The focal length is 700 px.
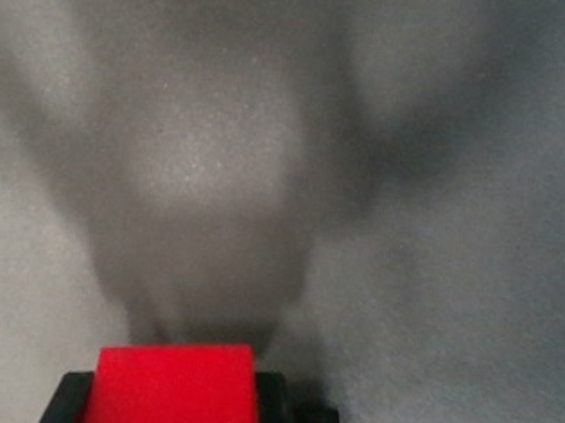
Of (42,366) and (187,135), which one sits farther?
(42,366)

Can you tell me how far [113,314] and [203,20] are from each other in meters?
0.080

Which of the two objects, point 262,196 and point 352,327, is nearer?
point 262,196

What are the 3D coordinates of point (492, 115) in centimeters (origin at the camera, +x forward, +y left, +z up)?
(15.0, -4.3, 2.0)

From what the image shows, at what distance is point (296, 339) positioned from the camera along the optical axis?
182 mm

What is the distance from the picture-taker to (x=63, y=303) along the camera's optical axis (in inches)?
6.70

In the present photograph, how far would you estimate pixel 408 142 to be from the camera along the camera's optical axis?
0.152 m

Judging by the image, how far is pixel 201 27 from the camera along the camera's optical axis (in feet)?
0.436

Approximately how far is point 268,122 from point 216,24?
0.024m

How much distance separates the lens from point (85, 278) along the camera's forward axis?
0.545 feet

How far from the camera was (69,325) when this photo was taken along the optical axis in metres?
0.174

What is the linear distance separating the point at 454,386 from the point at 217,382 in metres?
0.076

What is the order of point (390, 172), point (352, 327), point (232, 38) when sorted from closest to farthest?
point (232, 38)
point (390, 172)
point (352, 327)

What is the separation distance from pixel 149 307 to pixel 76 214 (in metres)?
0.032

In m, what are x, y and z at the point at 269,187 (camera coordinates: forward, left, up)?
(0.155, 0.003, 0.005)

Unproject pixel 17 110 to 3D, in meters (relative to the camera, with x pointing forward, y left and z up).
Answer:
(0.139, 0.056, 0.021)

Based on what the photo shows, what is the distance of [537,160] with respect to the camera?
0.515 feet

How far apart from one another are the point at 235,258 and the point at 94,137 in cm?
4.5

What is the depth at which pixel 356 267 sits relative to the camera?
17.0cm

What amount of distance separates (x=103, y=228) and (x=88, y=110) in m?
0.031

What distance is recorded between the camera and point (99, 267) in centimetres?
16.4

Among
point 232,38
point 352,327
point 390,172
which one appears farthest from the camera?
point 352,327

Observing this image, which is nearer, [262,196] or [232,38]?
[232,38]
